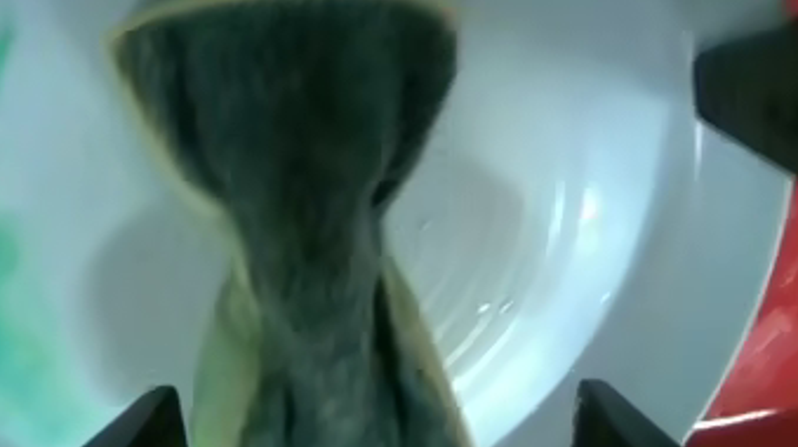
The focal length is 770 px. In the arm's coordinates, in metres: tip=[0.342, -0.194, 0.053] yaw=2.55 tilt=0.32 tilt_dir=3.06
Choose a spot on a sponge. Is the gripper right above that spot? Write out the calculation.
Sponge: pixel (300, 201)
Going straight down, the gripper lands at: (331, 319)
Offset right in the picture ≈ -0.004 m
Offset up in the picture ≈ 0.020 m
Picture right, in the arm's axes = (cos(yaw), sin(yaw)) = (cos(2.55), sin(2.55)) = (-0.830, 0.558)
Picture up, in the arm's axes = (-sin(yaw), cos(yaw)) = (-0.558, -0.830)
Move = offset right · picture right + offset up · picture up = -0.004 · (-0.830, 0.558) + 0.020 · (-0.558, -0.830) = (-0.008, -0.019) m
New position = tip + move = (0.342, -0.194) + (-0.008, -0.019) = (0.334, -0.213) m
Length of the move = √((-0.008)² + (-0.019)²) = 0.021 m
Lined up (within 0.02 m)? 0.021 ≥ 0.02, so no
